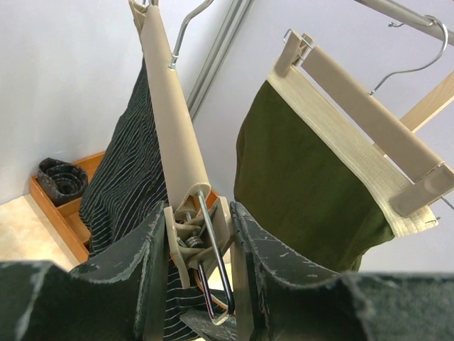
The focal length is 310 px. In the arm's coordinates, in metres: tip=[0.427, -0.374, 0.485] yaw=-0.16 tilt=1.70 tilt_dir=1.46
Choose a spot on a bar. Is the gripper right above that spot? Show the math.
Bar: pixel (413, 18)
Going straight down, the gripper lands at: (200, 210)
Gap right in the picture: about 0.146 m
Gap up in the picture: about 0.168 m
Picture right, in the arm's axes = (cos(yaw), sin(yaw)) = (cos(-0.16), sin(-0.16)) = (0.987, -0.159)
Picture up, in the arm's axes = (-sin(yaw), cos(yaw)) = (0.159, 0.987)
Move = gap right * picture right + gap up * picture up = 0.146 * (0.987, -0.159) + 0.168 * (0.159, 0.987) = (0.171, 0.143) m
Goal = tip + move = (0.427, -0.374) + (0.171, 0.143) = (0.598, -0.231) m
Length of the move = sqrt(0.171^2 + 0.143^2) = 0.223 m
Lined up (within 0.02 m)? 0.223 >= 0.02, so no
